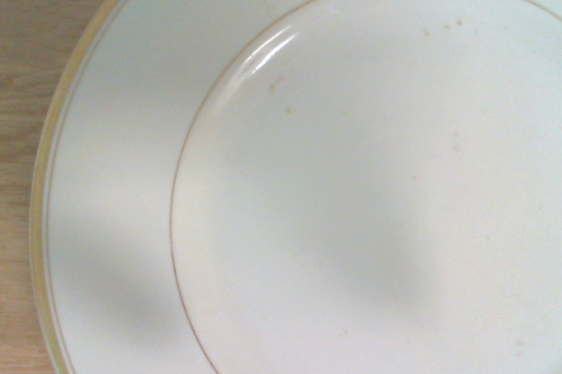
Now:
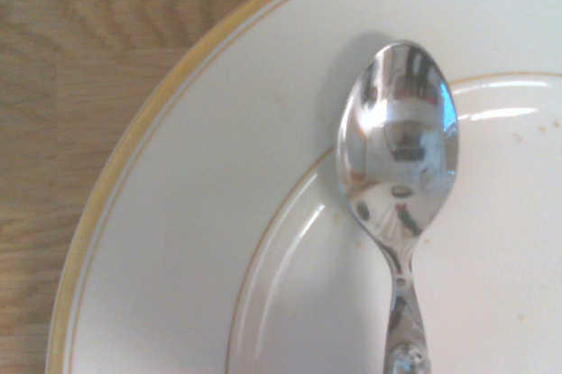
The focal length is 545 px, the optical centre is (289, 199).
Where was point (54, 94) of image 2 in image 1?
out of view
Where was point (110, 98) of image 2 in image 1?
out of view
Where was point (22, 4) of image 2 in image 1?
out of view
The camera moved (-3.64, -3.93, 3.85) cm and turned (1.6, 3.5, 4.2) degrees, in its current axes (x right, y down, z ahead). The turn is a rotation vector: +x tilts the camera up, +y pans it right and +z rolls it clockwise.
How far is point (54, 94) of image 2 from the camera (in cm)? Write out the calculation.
In image 1: out of view, so can't triangulate
Depth by eye ≈ 15.5 cm
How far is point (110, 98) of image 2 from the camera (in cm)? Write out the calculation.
In image 1: out of view, so can't triangulate
Depth by eye ≈ 15.5 cm
